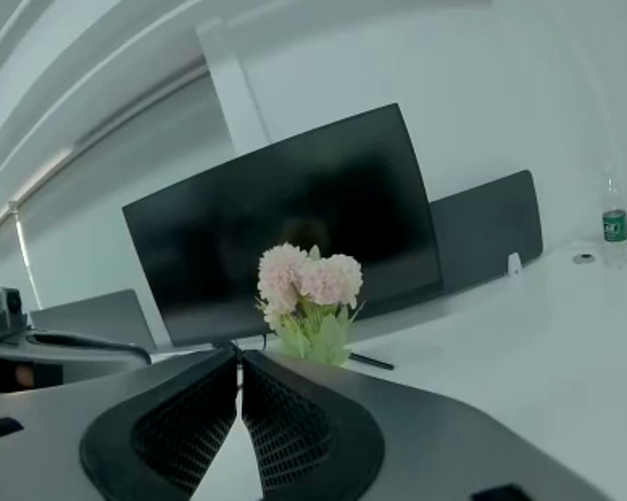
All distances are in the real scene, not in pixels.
Going straight from point (47, 279) to point (92, 324) covers 0.847 m.
The distance between the camera and point (124, 321) comes out to 0.638 m.
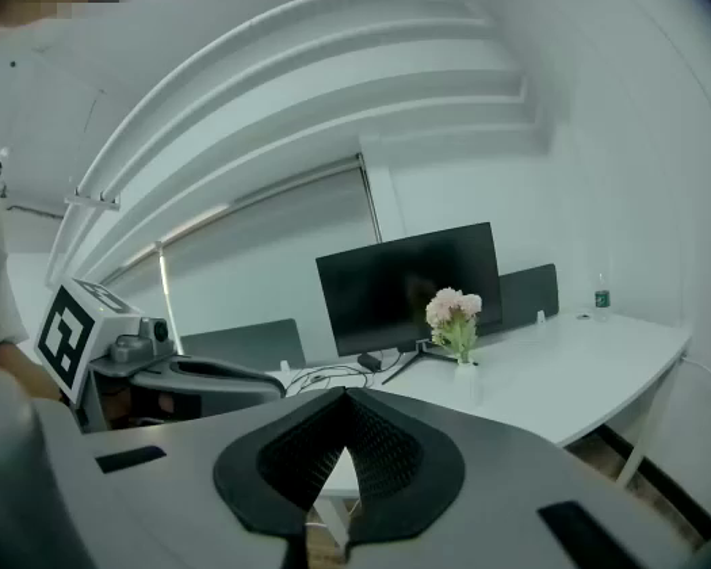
Going straight from point (527, 186) to point (228, 184) covers 1.602 m.
The distance between the camera and point (309, 332) comes out to 1.118 m.
